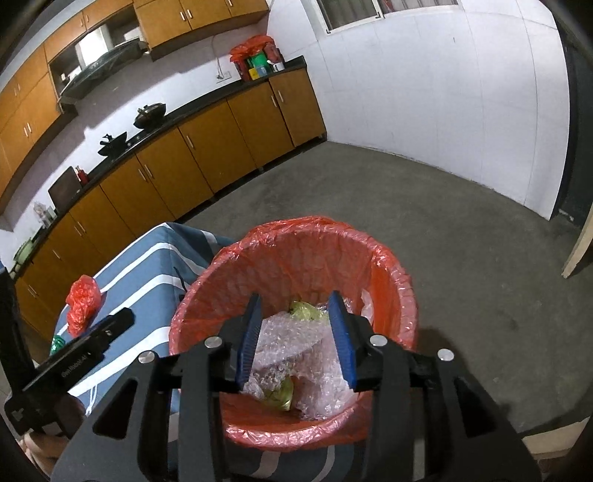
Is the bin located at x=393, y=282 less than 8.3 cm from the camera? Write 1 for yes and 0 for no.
0

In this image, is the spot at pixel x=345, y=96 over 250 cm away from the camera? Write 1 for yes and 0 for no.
0

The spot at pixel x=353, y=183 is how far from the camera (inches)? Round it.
52 in

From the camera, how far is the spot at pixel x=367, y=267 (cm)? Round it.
26 cm

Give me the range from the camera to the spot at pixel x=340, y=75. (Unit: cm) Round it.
132 cm

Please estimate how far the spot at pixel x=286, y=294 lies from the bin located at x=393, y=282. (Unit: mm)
211 mm

